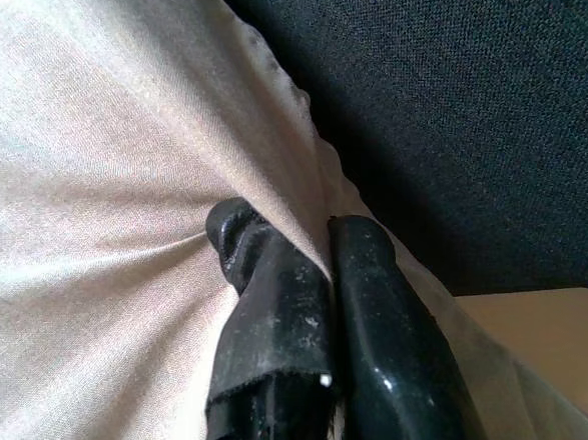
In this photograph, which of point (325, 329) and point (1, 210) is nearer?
point (325, 329)

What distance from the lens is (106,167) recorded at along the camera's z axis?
0.322ft

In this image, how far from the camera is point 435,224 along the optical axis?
0.205 meters

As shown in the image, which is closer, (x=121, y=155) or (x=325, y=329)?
(x=325, y=329)

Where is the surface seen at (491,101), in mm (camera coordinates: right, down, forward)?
(69, -41, 139)

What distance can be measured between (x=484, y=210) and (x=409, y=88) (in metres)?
0.065

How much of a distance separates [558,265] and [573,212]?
0.118 ft

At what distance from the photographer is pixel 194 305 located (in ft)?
0.344

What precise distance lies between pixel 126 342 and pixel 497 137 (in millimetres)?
140

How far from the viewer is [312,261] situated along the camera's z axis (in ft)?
0.223

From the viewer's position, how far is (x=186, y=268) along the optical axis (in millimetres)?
107

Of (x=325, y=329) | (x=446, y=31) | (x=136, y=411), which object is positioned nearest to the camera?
(x=325, y=329)

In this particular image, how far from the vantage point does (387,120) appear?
17.6cm

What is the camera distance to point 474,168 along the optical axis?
16.5 cm

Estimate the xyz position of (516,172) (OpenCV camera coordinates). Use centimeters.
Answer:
(8.5, -1.8, 15.3)

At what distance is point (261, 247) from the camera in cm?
7.5

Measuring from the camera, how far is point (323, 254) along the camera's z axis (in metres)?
0.071

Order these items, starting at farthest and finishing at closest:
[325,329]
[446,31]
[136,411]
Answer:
[446,31]
[136,411]
[325,329]

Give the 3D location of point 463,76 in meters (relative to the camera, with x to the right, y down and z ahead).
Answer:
(0.059, -0.050, 0.139)

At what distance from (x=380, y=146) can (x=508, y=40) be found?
0.248 feet
